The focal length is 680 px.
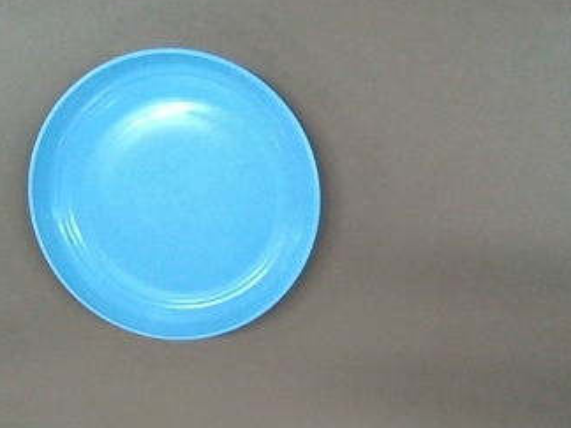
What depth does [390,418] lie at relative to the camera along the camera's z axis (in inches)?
20.23

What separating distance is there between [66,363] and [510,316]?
0.34 m

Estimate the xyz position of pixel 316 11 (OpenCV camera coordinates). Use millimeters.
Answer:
(21, -134, 470)

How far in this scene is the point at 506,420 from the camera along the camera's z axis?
20.18 inches

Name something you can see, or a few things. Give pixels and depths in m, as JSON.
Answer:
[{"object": "blue plate", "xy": [177, 192], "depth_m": 0.485}]

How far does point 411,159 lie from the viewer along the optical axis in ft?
1.59

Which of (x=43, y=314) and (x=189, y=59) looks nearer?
(x=189, y=59)

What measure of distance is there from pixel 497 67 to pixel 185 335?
0.29 metres

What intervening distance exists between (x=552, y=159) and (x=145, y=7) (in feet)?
0.98

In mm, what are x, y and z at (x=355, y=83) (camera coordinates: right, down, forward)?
(48, -88, 477)

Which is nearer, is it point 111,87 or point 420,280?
point 111,87

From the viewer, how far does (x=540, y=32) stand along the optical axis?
46.9cm

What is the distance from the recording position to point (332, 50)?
1.553 ft

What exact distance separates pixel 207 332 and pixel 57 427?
0.491 feet

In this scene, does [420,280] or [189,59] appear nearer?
[189,59]

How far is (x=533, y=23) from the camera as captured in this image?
46.9cm

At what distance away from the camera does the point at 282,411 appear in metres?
0.51

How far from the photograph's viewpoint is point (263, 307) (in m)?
0.48
